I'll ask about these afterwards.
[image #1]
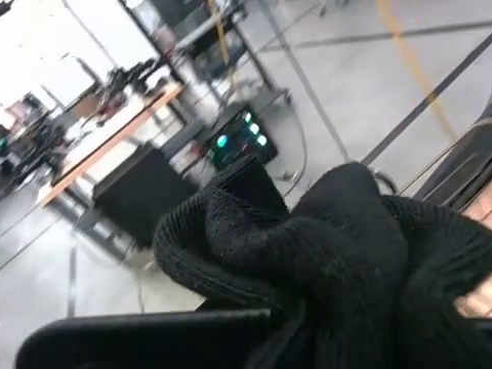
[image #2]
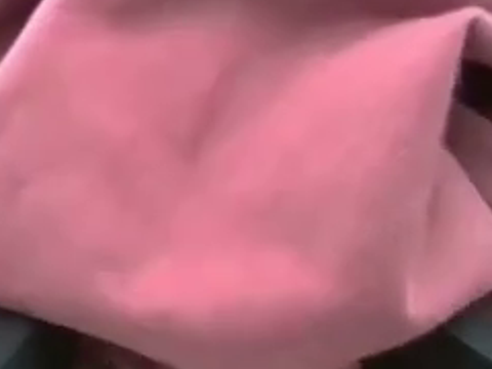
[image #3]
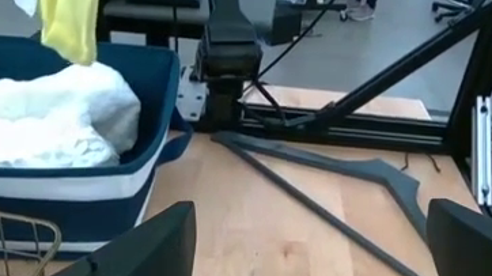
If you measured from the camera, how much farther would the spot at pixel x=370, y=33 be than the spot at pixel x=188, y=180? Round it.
Roughly 10 ft.
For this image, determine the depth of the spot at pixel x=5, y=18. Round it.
Roughly 11 ft.
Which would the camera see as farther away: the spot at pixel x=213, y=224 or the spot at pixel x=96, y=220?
The spot at pixel x=213, y=224.
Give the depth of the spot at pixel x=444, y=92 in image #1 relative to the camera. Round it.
Roughly 7 ft.
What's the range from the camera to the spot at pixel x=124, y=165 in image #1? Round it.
Roughly 7 ft.
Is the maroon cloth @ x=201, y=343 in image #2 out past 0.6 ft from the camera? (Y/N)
N.
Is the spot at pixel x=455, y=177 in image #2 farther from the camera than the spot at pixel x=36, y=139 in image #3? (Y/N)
N.
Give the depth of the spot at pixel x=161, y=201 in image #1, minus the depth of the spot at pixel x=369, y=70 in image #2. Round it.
7 ft.
